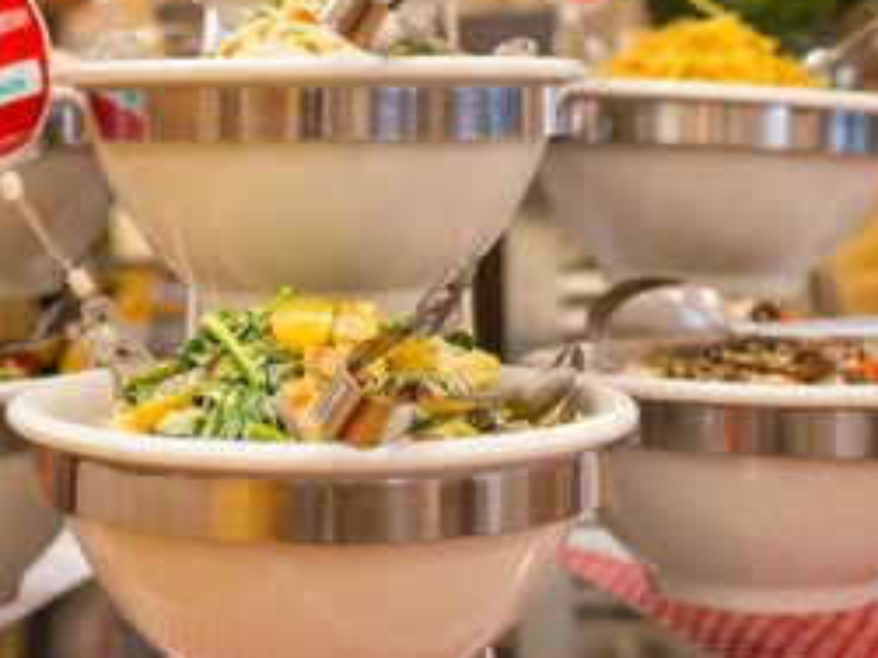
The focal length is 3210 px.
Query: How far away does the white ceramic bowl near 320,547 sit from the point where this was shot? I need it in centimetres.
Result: 138.1 cm.
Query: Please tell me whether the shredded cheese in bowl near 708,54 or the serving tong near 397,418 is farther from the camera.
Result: The shredded cheese in bowl is further.
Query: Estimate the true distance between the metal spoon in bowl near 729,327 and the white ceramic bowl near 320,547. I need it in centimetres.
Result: Straight line: 40.2 cm.
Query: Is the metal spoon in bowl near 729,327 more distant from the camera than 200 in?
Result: No
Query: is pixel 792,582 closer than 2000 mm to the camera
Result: Yes
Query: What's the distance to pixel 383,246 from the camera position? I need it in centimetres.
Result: Around 156.6 cm.
